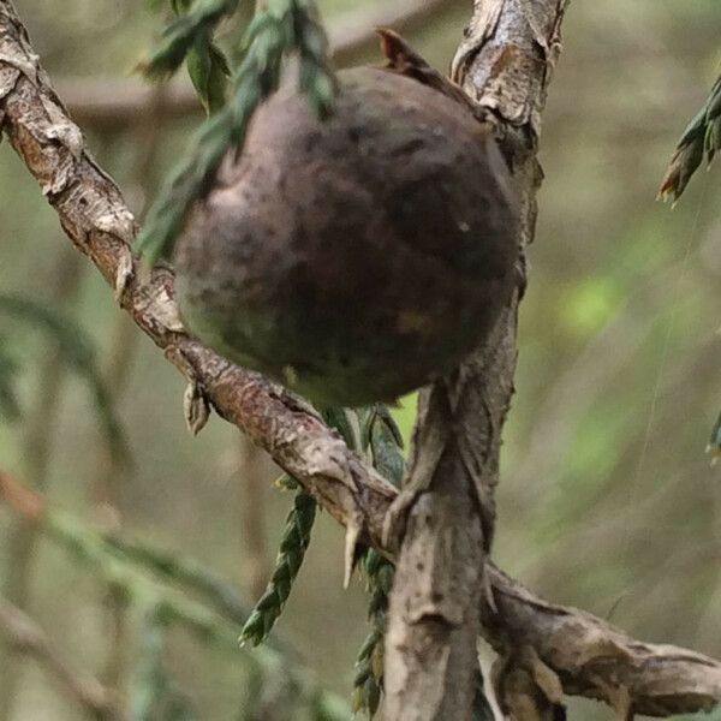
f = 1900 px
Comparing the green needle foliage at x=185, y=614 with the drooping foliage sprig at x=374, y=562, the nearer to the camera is the drooping foliage sprig.
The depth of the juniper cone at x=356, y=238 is 0.050 metres.
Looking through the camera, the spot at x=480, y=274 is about 0.051 metres away.
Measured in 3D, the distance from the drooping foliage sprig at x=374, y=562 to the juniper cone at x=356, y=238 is 0.019 metres.
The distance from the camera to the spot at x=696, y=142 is 0.065 metres.
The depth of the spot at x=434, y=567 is 0.053 metres.
